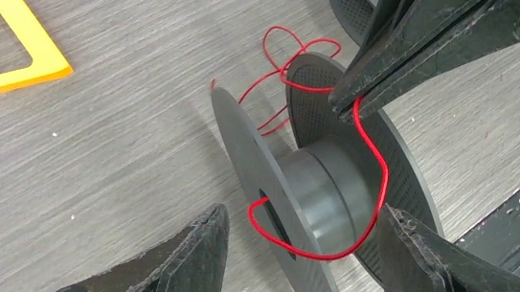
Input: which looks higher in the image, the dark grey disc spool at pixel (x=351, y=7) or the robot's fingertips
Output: In the image, the dark grey disc spool at pixel (x=351, y=7) appears higher than the robot's fingertips.
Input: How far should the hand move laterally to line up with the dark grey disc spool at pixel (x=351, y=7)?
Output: 4.1 centimeters right, more or less.
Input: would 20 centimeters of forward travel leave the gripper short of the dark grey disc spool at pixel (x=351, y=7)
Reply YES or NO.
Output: YES
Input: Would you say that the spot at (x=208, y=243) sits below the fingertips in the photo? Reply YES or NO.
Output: YES.
